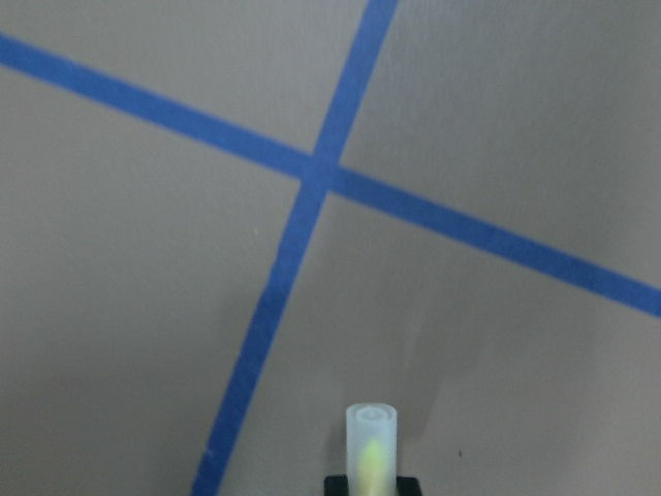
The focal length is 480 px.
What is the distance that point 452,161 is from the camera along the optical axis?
0.198 metres

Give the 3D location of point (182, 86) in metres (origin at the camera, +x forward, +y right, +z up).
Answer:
(0.200, -0.062, 0.067)

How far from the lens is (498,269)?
198mm

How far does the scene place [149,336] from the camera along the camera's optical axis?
0.203m

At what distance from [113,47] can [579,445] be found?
10.20 inches

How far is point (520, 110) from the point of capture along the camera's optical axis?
19.8 centimetres

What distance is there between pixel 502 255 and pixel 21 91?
0.215 m

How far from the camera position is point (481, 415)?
20.1 centimetres

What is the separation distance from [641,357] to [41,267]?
25.6 centimetres

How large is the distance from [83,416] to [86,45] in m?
0.158

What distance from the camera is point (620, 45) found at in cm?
19.6

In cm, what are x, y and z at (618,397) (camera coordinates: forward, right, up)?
(19.9, 12.0, -6.3)

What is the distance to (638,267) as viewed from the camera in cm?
19.7

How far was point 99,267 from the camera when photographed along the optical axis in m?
0.203

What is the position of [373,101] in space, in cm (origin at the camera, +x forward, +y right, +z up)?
(19.9, 1.8, 6.0)

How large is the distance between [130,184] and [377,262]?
0.109 meters

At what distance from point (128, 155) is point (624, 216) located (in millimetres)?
209

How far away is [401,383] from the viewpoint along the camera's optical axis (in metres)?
0.201
